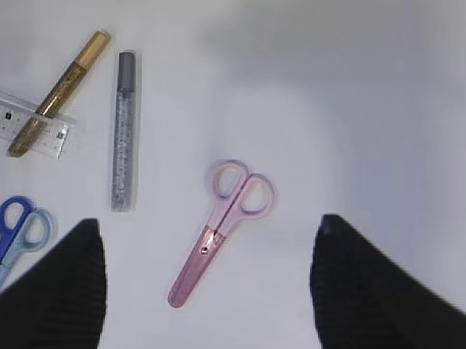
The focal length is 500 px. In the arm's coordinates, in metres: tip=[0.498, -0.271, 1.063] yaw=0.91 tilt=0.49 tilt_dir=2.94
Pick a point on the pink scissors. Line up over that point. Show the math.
Pink scissors: at (223, 233)
Going straight down, the gripper lands at: (278, 161)
Error right in the image: about -0.041 m
Error up in the image: about -0.056 m
Image right, in the arm's axes = (cos(yaw), sin(yaw)) = (cos(0.91), sin(0.91)) = (0.614, 0.790)
Image up, in the arm's axes = (-sin(yaw), cos(yaw)) = (-0.790, 0.614)
Move = error right * image right + error up * image up = -0.041 * (0.614, 0.790) + (-0.056) * (-0.790, 0.614) = (0.019, -0.067) m
Target = tip + move = (0.498, -0.271) + (0.019, -0.067) = (0.517, -0.338) m
Length of the move = sqrt(0.019^2 + (-0.067)^2) = 0.070 m
Lined up to begin with (within 0.02 m)? 0.070 >= 0.02, so no
